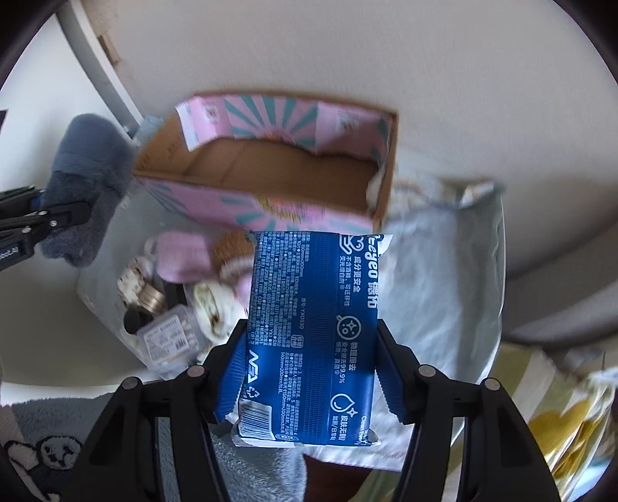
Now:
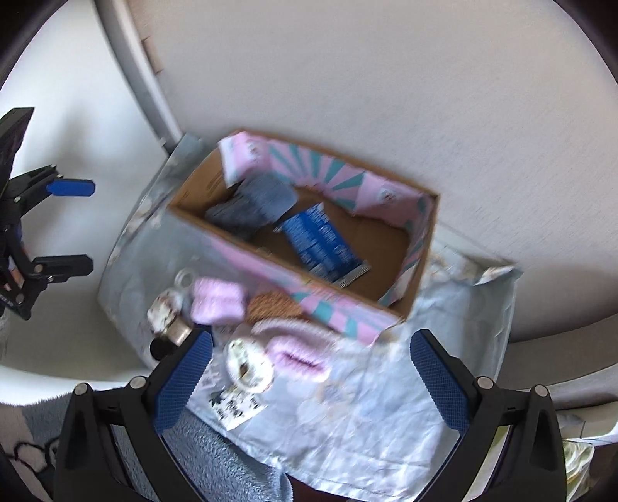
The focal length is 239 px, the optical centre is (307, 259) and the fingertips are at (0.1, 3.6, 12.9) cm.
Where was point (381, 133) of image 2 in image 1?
[328, 64]
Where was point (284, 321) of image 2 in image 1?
[250, 256]
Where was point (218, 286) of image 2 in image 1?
[181, 237]
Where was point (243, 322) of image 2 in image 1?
[212, 272]
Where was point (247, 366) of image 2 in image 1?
[218, 315]
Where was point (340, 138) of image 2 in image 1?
[290, 79]
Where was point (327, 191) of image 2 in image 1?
[286, 136]
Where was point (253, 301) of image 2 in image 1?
[218, 244]
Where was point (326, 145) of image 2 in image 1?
[278, 89]
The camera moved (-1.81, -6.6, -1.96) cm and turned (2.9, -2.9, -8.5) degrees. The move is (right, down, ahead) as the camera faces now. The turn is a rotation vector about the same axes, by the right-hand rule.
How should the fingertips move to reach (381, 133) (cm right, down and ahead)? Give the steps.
In image 1: (328, 64)
Lens distortion: too large to triangulate
Depth ≈ 24.5 cm
Right of the camera ≈ 8.7 cm
Down from the camera ≈ -15.0 cm
From the fingertips = (right, down, depth) - fingertips = (8.7, -15.0, 24.5) - (0.1, 3.6, 12.9) = (8.6, -18.6, 11.6) cm
Between the fingers? no
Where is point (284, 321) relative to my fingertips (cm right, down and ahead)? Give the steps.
In image 1: (250, 256)
Lens distortion: small
With the camera's turn undone = (250, 256) rotated by (-2.9, 2.9, 8.5) degrees = (263, 261)
Shift in y = 261 - 321 = -60 px
Pixels from centre = 261 - 259 = 2 px
Depth = (focal length · move down - pixels from centre · move ahead) / shift = (239 · (-6.6) - 2 · (-1.96)) / (-60) = (-1577.4 - (-3.92)) / (-60) = -1573.48 / (-60) = 26.2 cm
Right of the camera ≈ -2.6 cm
Down from the camera ≈ 7.0 cm
From the fingertips = (right, down, depth) - fingertips = (-2.6, 7.0, 26.2) - (0.1, 3.6, 12.9) = (-2.7, 3.4, 13.3) cm
Between the fingers? no
